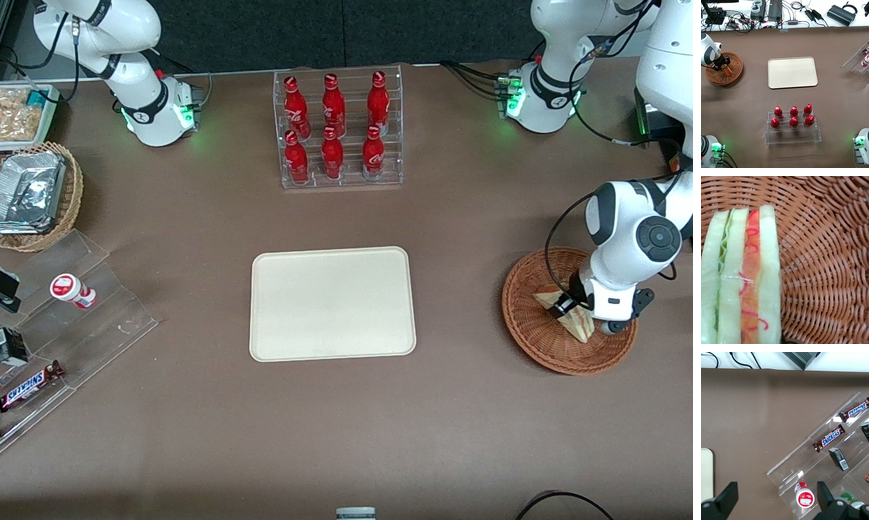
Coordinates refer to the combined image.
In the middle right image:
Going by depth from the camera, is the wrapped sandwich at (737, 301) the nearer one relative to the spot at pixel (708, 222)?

Yes.

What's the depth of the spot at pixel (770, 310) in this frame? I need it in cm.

10.3 cm.

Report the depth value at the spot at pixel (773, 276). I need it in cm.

11.0 cm.

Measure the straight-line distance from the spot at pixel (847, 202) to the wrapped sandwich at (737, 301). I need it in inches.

4.8 in.

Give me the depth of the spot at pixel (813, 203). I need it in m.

0.181 m.

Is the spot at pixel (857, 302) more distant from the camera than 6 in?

Yes.

